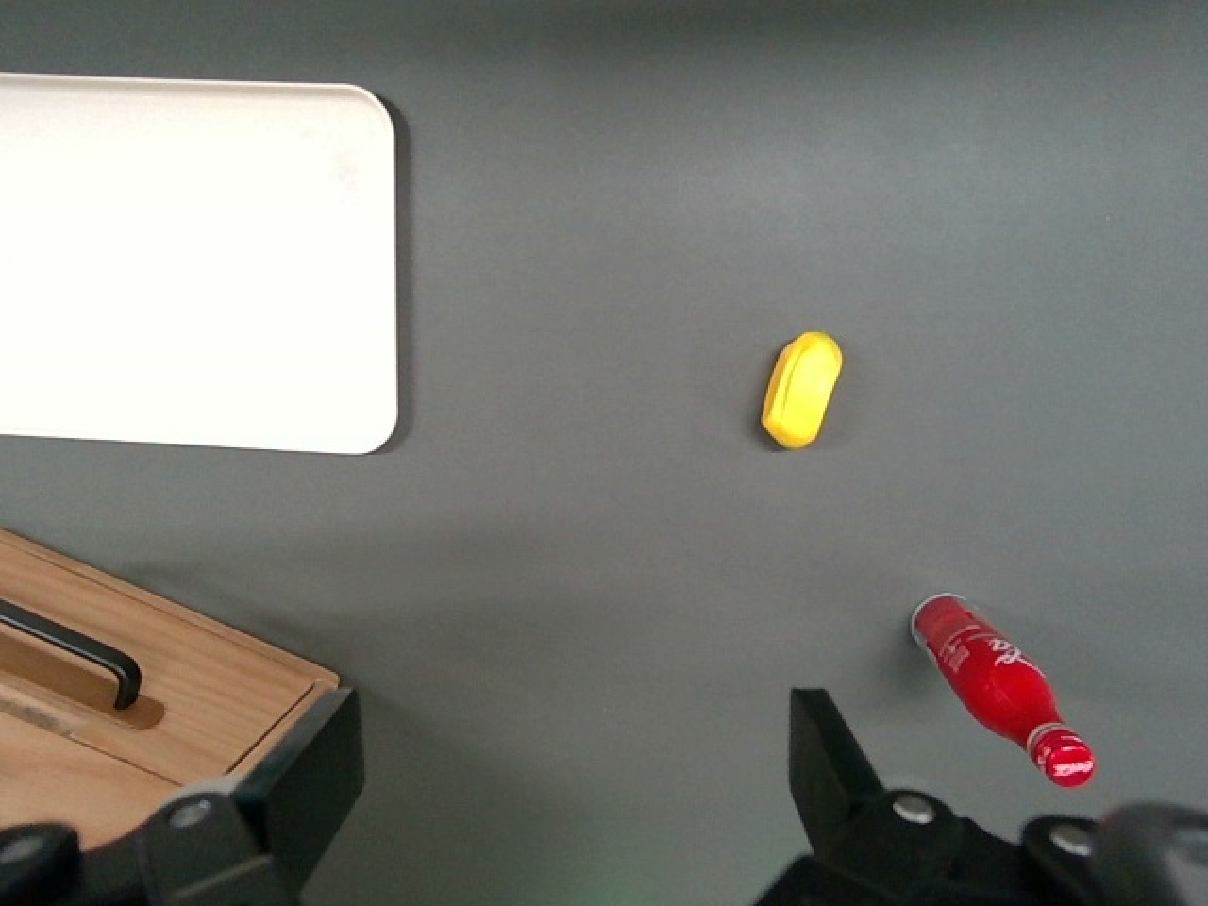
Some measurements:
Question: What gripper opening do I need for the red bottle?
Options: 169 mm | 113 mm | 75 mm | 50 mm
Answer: 50 mm

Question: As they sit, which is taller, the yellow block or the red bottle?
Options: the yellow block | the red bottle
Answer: the red bottle

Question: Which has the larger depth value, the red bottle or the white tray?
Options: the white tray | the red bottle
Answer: the white tray

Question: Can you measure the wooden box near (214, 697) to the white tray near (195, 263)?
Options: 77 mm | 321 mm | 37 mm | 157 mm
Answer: 321 mm

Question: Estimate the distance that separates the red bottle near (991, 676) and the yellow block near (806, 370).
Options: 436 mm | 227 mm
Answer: 227 mm

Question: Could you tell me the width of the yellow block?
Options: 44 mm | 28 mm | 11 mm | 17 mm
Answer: 44 mm

